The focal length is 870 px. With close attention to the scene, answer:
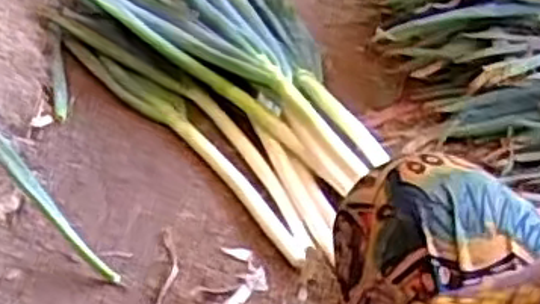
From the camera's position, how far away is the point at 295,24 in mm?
1536

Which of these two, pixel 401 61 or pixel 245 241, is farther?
pixel 401 61

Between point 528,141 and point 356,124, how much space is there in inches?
9.55

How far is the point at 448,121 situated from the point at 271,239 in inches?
12.66

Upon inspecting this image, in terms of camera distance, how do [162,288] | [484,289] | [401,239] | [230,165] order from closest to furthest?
1. [484,289]
2. [401,239]
3. [162,288]
4. [230,165]

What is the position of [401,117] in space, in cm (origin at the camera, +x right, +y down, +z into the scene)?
(20.4, -5.4, 134.4)

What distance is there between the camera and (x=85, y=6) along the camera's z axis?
157.6 centimetres

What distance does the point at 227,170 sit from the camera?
125.1 centimetres

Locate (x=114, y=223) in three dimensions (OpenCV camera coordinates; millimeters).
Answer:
(-213, 97, 1197)

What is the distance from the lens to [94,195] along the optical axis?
124.4 cm

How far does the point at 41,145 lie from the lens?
1.336 m

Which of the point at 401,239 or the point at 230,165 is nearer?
the point at 401,239

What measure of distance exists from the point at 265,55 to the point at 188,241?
327 millimetres

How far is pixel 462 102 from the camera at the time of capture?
4.105 feet

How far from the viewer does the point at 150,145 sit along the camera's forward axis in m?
1.321

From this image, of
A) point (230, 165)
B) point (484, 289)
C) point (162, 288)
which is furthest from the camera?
point (230, 165)

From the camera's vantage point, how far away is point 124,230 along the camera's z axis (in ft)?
3.894

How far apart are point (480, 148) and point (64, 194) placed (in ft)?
1.967

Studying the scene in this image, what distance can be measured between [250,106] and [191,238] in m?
0.246

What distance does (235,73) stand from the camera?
133.8cm

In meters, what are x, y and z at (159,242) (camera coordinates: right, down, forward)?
(-0.147, 0.121, 1.163)

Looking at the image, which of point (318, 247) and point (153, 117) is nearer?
point (318, 247)
